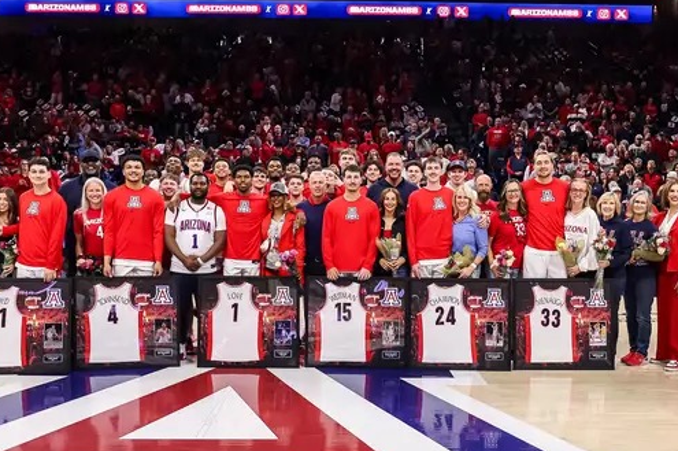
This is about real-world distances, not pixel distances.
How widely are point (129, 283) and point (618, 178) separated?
40.7ft

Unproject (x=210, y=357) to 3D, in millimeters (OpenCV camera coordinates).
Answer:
(-1201, 1237, 8204)

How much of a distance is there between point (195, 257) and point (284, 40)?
18672 millimetres

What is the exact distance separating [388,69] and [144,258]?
17785 mm

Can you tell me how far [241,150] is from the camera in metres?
20.6

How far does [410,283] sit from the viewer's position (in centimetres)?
818

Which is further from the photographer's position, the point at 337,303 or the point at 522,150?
the point at 522,150

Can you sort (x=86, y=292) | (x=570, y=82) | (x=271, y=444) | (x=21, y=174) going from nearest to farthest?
(x=271, y=444), (x=86, y=292), (x=21, y=174), (x=570, y=82)

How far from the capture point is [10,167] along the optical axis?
757 inches

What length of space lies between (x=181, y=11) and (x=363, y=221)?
19.5 meters

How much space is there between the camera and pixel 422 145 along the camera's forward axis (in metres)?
21.4

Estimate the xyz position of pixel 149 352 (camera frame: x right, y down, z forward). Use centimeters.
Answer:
(-174, 119, 814)

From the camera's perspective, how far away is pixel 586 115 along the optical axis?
2274 cm

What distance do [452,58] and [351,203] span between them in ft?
59.2

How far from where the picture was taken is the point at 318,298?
26.9 ft

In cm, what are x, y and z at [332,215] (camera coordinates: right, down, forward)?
(-6, -8, 834)

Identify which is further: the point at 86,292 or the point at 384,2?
the point at 384,2

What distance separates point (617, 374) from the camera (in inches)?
316

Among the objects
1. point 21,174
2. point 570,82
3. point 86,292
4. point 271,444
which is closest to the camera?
point 271,444

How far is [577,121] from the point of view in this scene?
862 inches

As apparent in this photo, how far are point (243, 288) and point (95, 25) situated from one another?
2077 cm

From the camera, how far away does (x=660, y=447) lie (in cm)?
565

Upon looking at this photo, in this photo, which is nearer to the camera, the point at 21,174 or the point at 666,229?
the point at 666,229
